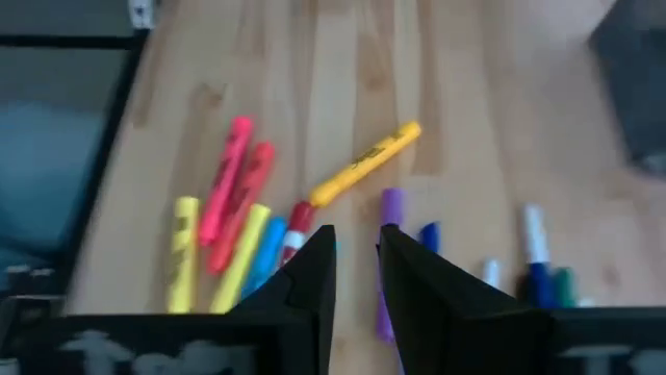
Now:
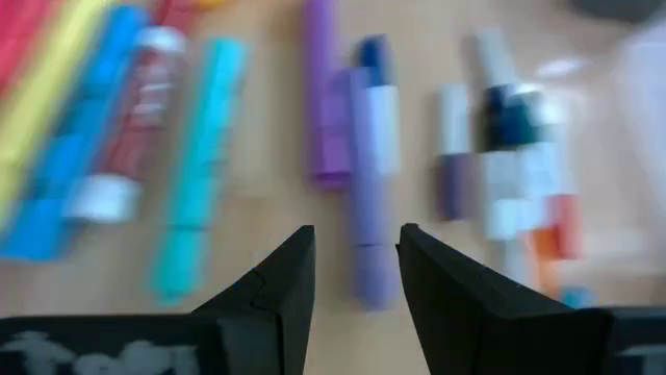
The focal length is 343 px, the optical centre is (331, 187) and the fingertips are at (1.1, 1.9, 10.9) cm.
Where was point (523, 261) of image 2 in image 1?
out of view
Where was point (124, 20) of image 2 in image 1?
[275, 229]
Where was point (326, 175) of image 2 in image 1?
[383, 326]
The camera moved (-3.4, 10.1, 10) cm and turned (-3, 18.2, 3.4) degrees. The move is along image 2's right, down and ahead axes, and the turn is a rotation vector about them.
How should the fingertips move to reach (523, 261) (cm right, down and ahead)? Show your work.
Match in image 1: out of view, so can't triangulate
Depth ≈ 18.0 cm
Right of the camera = (x - centre x) * depth / focal length = (523 - 331) * 18.0 / 343 = 10.1 cm
Down from the camera = (y - centre y) * depth / focal length = (261 - 187) * 18.0 / 343 = 3.9 cm
Offset = (right, down, depth) - fingertips = (10.1, 3.9, 18.0) - (1.1, 1.9, 10.9) = (9.0, 2.0, 7.1) cm
Would closing now pinch that exact spot? no
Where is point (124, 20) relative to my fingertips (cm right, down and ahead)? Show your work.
Match in image 1: (275, 229)
Lens distortion: small
Without the rotation = (275, 229) rotated by (3, -18.2, -3.4) degrees = (156, 221)
Shift in y = 221 - 20 = 201 px
Pixels from centre = 221 - 187 = 34 px
Depth = (focal length * move down - pixels from centre * move ahead) / shift = (343 * 10.1 - 34 * 10) / 201 = (3464.3 - 340) / 201 = 3124.3 / 201 = 15.5 cm
Right of the camera ≈ -9.5 cm
Down from the camera ≈ -7.7 cm
Offset = (right, down, depth) - fingertips = (-9.5, -7.7, 15.5) - (1.1, 1.9, 10.9) = (-10.6, -9.6, 4.6) cm
Would closing now pinch that exact spot? no
